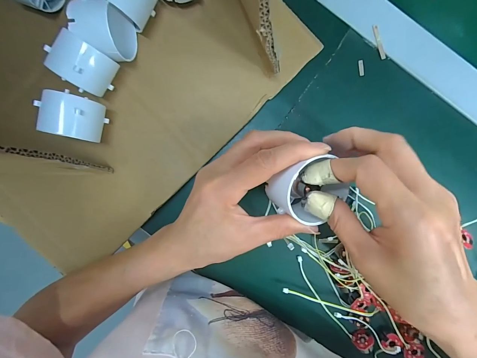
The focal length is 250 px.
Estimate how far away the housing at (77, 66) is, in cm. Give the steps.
Edges: (45, 45), (112, 90)
True span ≈ 7.2 cm
Apparent span = √((112 − 45)² + (90 − 45)²) = 81 px
Distance = focal length × true span ÷ apparent span = 250 × 7.2 ÷ 81 = 22.2 cm
